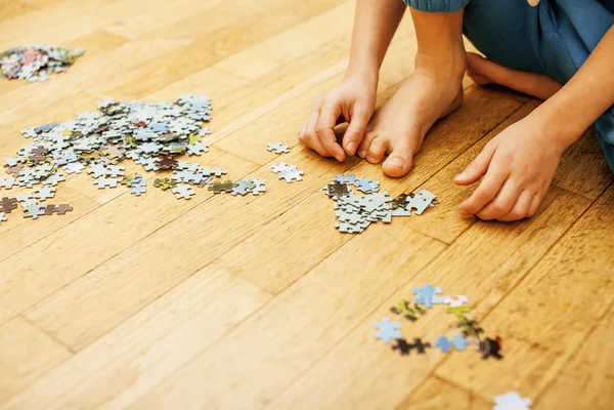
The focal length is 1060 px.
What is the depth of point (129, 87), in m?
1.310
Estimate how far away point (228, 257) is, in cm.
99.0
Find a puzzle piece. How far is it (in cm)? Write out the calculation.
Position in the image: (407, 310)
Edges: (392, 306), (425, 313)
Apparent size = sqrt((425 - 392)^2 + (313 - 306)^2) = 34 px
Physical size: about 2.9 cm
Distance = focal length * physical size / apparent size = 1060 * 2.9 / 34 = 90.4 cm
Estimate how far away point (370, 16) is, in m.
1.181
